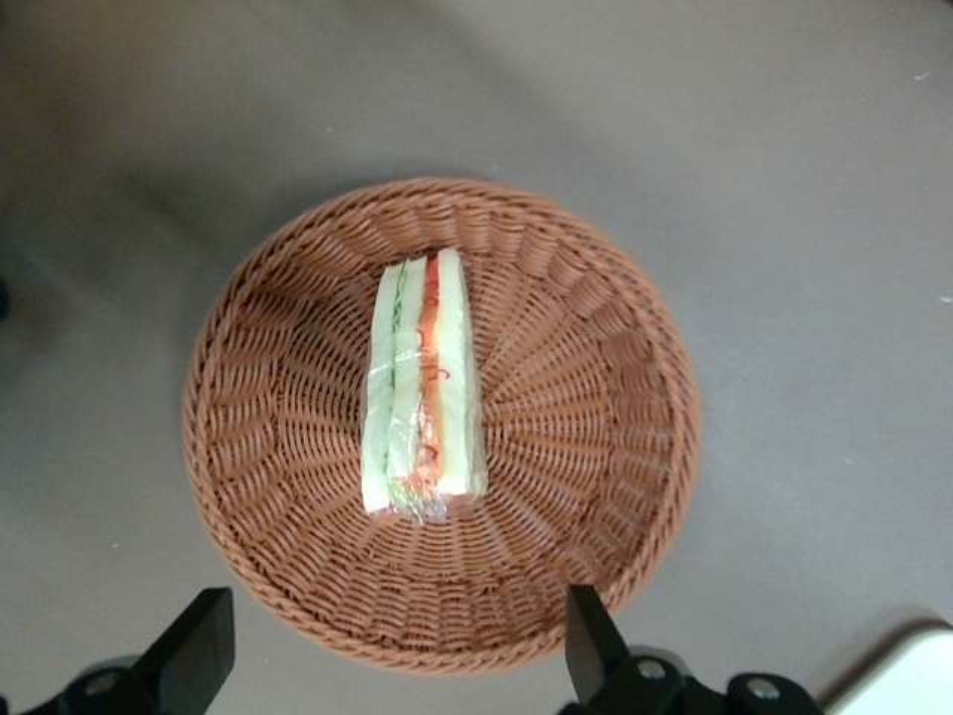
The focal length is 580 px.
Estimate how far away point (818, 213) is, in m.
0.363
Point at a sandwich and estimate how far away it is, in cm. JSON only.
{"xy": [425, 391], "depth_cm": 27.5}
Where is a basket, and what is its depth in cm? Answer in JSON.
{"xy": [596, 419], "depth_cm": 37.0}
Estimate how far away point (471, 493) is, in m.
0.265
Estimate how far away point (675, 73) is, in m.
0.350
